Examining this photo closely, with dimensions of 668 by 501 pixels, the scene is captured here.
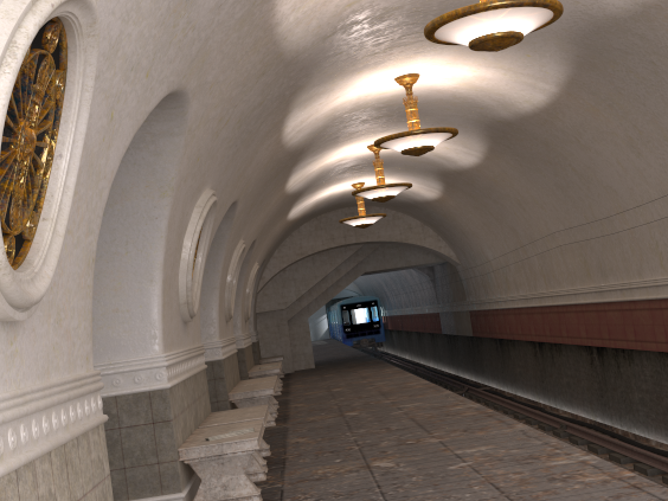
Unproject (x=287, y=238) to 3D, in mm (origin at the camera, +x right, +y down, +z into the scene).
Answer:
(-1181, -301, 26628)

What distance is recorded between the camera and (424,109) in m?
14.5

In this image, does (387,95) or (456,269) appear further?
(456,269)

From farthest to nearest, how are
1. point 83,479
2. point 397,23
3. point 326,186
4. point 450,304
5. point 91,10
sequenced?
point 450,304 > point 326,186 > point 397,23 > point 83,479 > point 91,10

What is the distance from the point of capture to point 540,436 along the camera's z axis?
9424 millimetres

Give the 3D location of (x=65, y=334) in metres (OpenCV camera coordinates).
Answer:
(-1.17, 0.37, 4.61)

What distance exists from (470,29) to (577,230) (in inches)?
355

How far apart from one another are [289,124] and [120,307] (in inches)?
180

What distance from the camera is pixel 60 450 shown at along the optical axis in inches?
168

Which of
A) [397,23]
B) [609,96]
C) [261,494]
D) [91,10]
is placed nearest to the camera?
[91,10]

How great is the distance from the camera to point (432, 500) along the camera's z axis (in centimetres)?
714

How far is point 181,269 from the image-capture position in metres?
9.05

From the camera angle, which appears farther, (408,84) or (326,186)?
(326,186)

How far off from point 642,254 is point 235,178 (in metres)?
5.54

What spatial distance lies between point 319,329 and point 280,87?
181 ft

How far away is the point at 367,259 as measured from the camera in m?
29.1

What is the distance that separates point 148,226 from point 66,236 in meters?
3.21

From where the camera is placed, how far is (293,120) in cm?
1188

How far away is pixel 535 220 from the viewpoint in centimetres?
1776

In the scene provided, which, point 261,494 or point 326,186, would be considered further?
point 326,186

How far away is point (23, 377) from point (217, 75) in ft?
12.3

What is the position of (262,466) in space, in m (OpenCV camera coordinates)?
(-0.65, 1.97, 9.66)

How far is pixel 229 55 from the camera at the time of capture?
7.17 m
